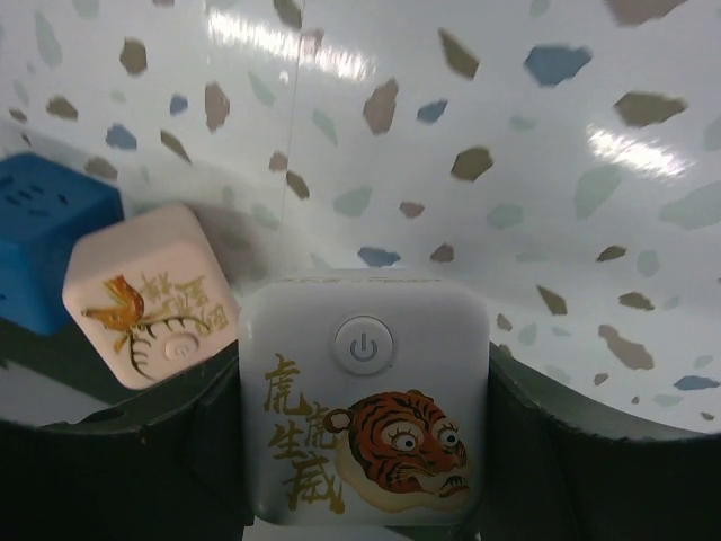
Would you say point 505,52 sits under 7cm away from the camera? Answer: no
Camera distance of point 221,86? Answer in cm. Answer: 17.8cm
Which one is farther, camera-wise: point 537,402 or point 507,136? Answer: point 507,136
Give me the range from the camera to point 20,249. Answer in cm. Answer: 18.7cm
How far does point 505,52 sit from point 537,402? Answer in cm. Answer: 11.5cm
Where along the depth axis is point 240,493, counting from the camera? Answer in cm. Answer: 9.7cm
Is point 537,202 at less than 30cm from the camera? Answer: yes
